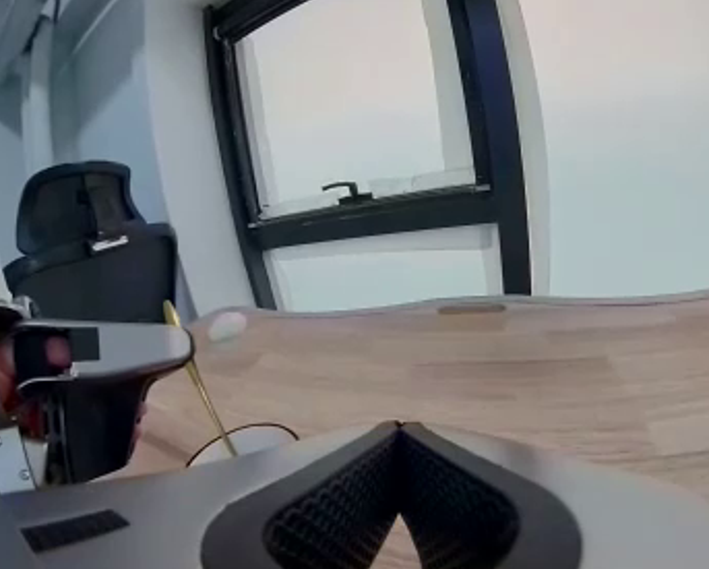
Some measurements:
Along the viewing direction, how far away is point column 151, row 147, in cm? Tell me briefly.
Approximately 80.4 cm.
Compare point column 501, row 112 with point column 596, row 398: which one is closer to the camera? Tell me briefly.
Point column 596, row 398.
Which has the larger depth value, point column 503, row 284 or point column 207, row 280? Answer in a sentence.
Point column 207, row 280 is farther.
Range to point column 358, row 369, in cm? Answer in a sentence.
It's about 41.2 cm away.
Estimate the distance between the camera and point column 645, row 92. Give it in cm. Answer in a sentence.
It's about 47.7 cm away.
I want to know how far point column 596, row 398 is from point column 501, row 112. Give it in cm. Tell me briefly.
Close to 62.9 cm.
